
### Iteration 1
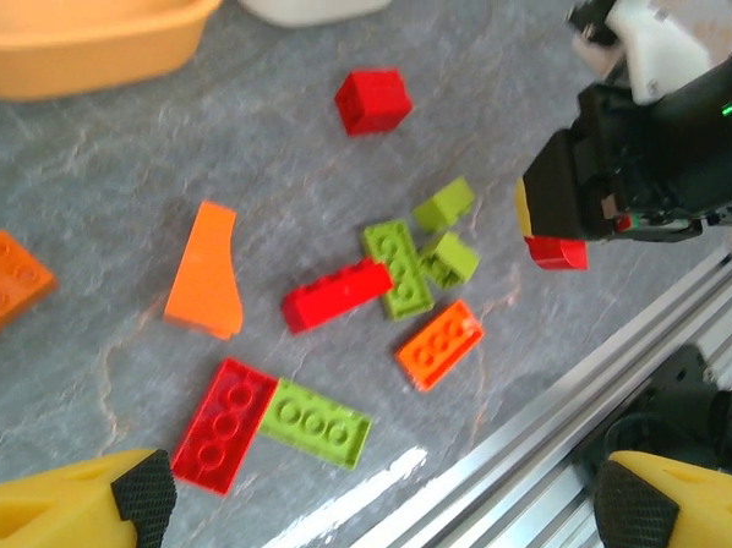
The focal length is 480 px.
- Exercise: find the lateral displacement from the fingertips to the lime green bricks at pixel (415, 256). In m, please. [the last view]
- 0.020 metres right, more or less.

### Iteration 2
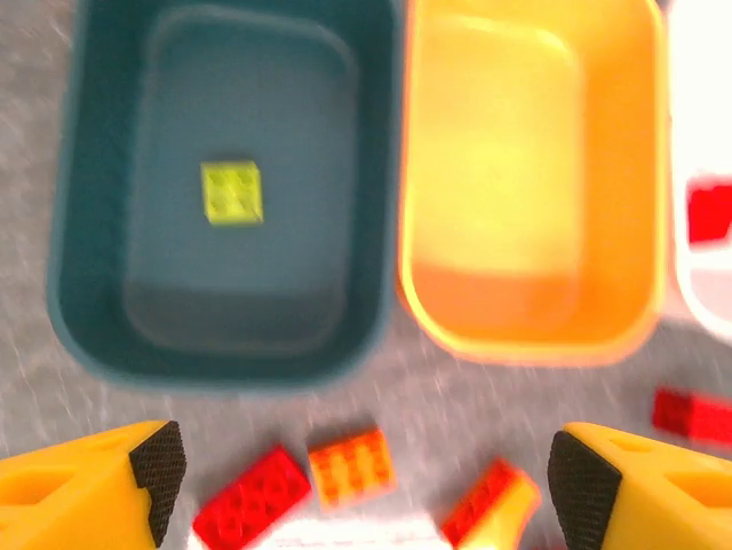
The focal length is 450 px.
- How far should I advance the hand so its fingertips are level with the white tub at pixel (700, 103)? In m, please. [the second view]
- Looks like 0.310 metres.

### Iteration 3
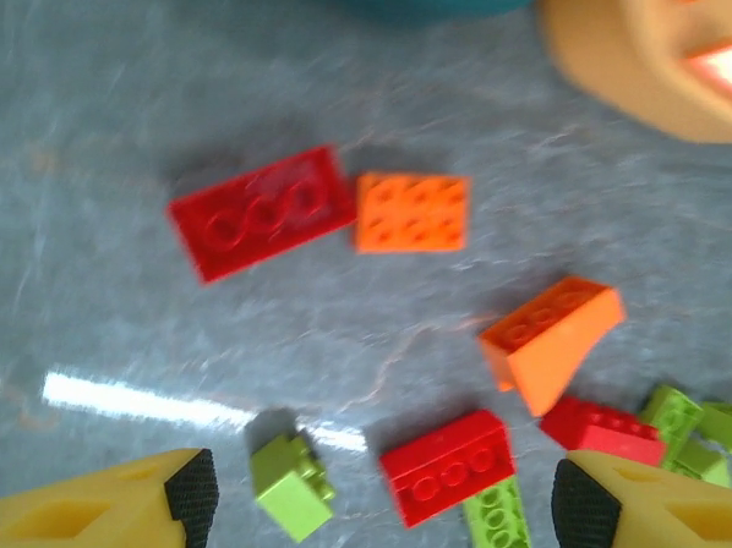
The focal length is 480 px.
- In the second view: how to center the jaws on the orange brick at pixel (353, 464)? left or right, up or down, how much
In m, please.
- It needs 0.008 metres left and 0.149 metres down.

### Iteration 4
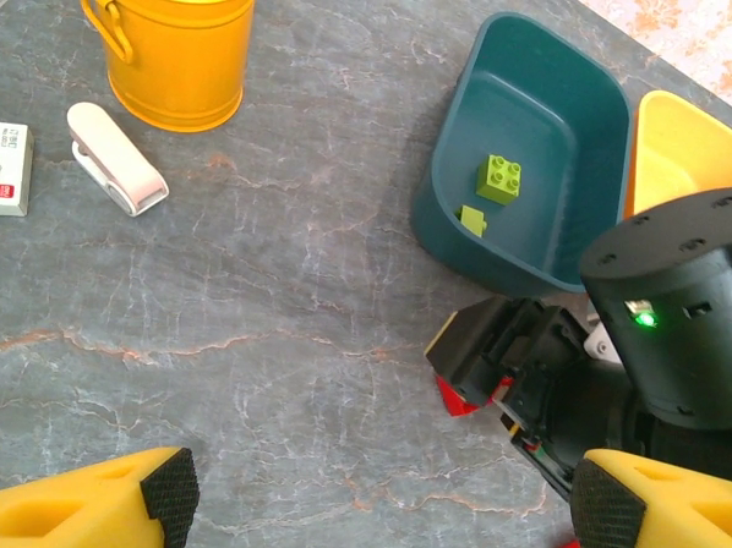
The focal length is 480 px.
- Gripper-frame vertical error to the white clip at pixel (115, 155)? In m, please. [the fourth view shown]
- 0.022 metres up.
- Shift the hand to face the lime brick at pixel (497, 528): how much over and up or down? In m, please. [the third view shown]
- Slide 0.063 metres right and 0.160 metres down.

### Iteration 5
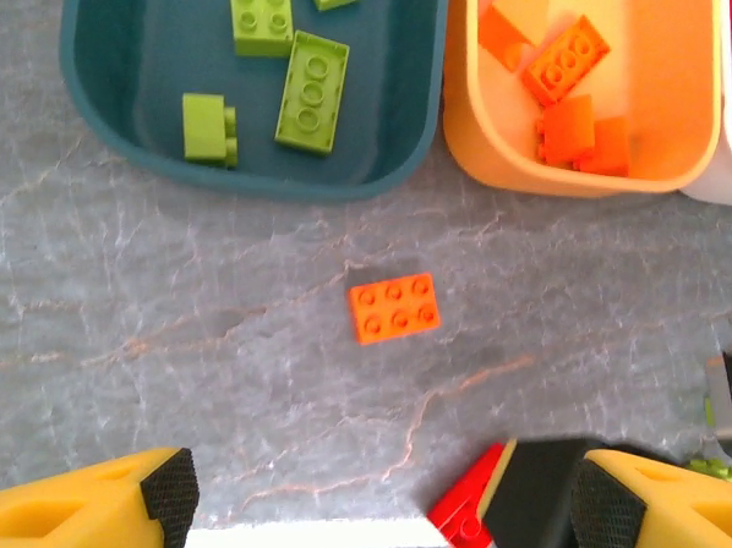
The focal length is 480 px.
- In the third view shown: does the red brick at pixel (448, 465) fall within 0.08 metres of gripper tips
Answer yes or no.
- No
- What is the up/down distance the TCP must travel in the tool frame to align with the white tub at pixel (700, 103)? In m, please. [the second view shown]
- A correction of 0.041 metres up.
